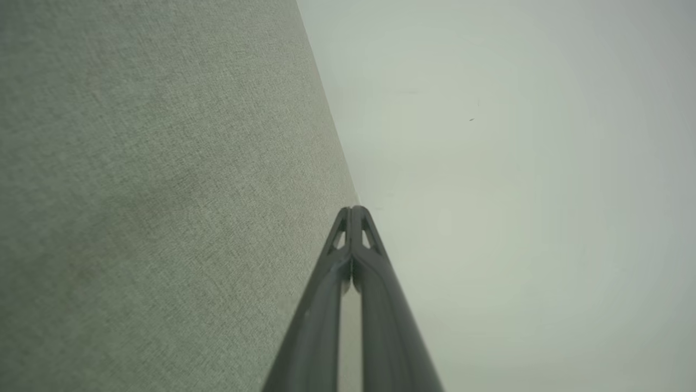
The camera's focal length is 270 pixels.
What's the depth of the surface at (264, 210) in this frame? Use a full sentence.
The distance between the lens and the surface at (264, 210) is 0.231m.

Report the point-to-point distance between the surface at (106, 140) and the surface at (123, 19). Use a full sentence.
The segment joining the surface at (106, 140) and the surface at (123, 19) has a length of 0.075m.

Given the surface at (107, 178) and the surface at (484, 117), return the one closer to the camera. Use a full sentence.
Depth-wise, of the surface at (107, 178) and the surface at (484, 117), the nearer is the surface at (107, 178).

